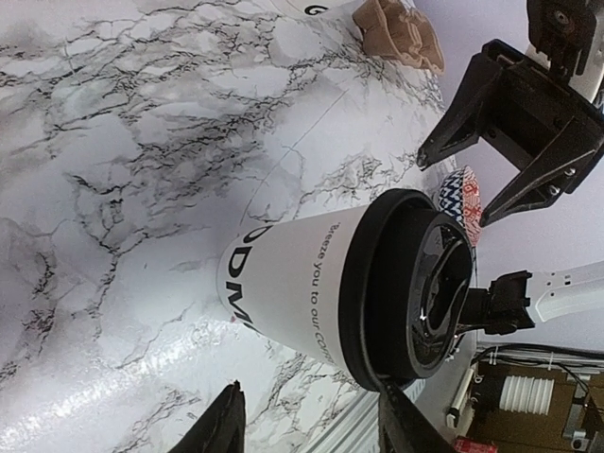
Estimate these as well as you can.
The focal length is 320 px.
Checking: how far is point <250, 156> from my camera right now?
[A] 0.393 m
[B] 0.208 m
B
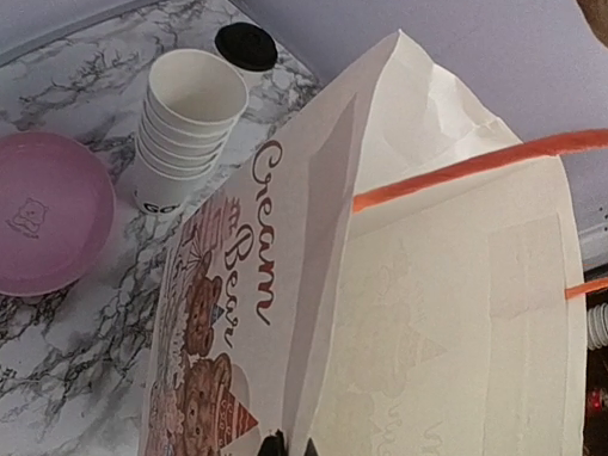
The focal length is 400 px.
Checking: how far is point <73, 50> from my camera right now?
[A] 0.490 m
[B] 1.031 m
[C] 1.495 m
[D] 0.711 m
A
